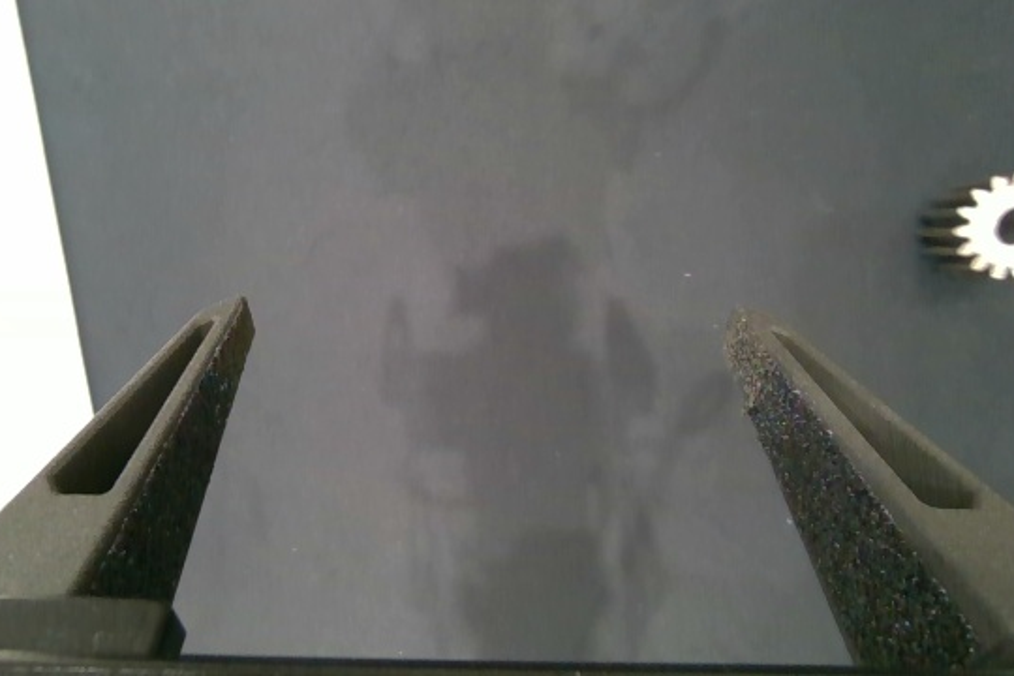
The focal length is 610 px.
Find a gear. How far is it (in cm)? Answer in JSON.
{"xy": [977, 233], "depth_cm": 25.0}
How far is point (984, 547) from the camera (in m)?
0.072
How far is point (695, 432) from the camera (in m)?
0.301
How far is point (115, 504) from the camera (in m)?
0.075
